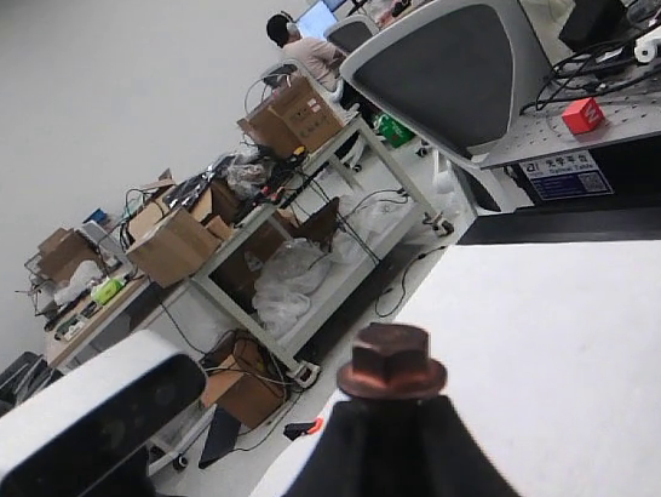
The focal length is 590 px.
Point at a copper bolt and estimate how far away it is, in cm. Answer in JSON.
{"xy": [391, 366], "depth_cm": 9.9}
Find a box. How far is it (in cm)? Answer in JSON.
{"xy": [177, 247], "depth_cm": 196.6}
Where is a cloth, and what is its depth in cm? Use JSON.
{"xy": [318, 55], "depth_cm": 284.9}
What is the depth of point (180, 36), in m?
3.12
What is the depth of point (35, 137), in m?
2.91
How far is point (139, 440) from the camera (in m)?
0.18
